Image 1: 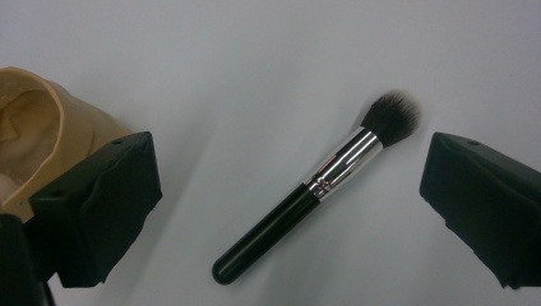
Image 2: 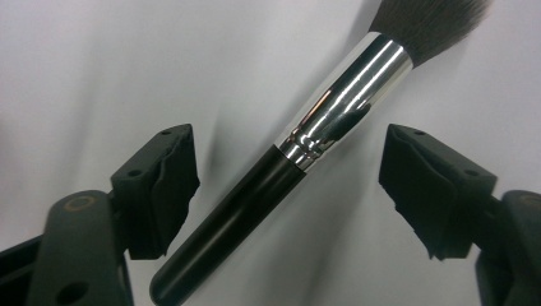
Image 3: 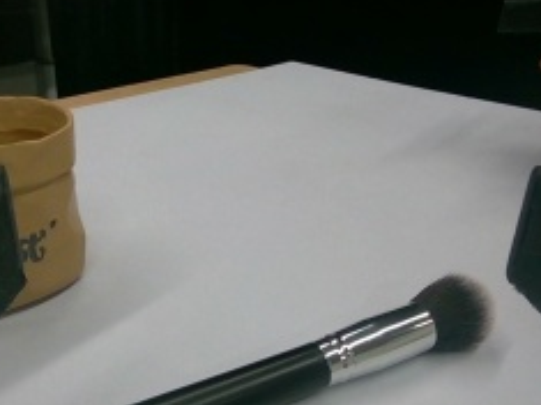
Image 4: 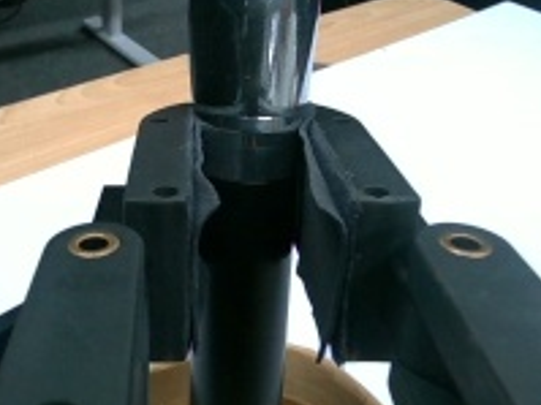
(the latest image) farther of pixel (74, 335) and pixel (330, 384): Pixel (330, 384).
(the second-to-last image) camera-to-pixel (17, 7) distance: 1.727m.
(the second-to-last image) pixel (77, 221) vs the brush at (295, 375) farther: Pixel (77, 221).
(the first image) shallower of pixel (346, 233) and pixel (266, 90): Pixel (346, 233).
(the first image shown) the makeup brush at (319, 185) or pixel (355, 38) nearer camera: The makeup brush at (319, 185).
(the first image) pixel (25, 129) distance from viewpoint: 0.171m.
